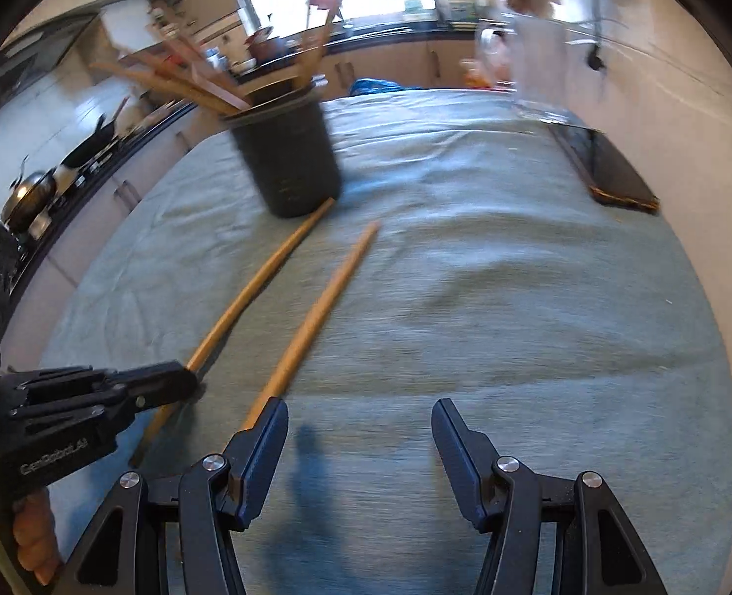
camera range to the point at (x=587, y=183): 19.6cm
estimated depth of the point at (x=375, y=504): 10.4cm
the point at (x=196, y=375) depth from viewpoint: 16.1cm
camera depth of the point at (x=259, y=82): 113.7cm
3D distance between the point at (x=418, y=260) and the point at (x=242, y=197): 20.8cm
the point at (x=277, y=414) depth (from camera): 10.5cm
